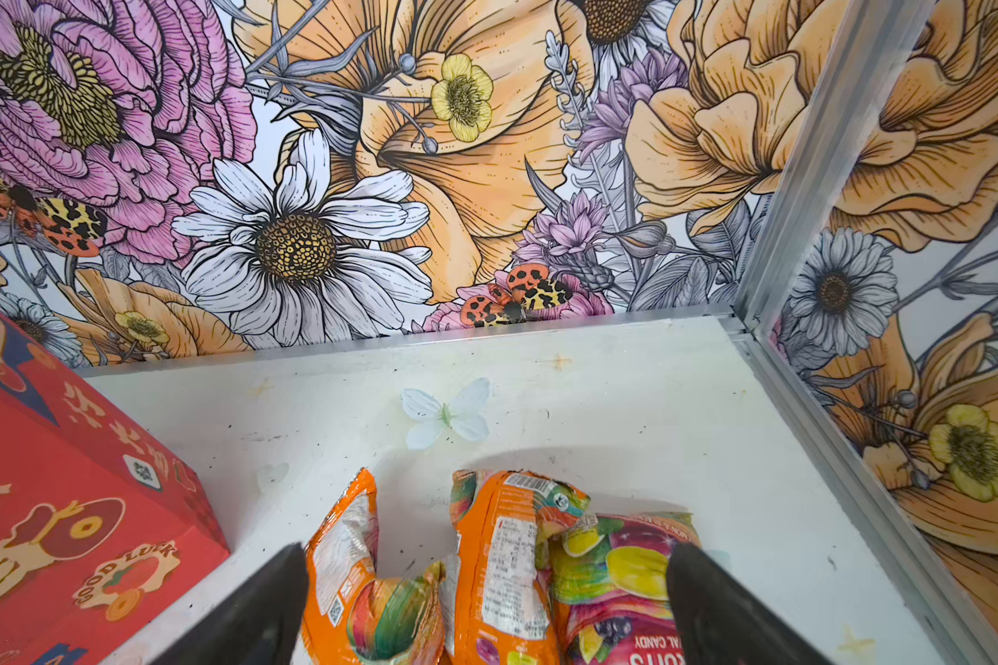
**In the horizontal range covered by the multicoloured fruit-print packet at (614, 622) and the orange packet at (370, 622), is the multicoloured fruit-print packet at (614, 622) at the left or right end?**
Right.

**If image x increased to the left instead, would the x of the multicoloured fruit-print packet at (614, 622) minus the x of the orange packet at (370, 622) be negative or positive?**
Negative.

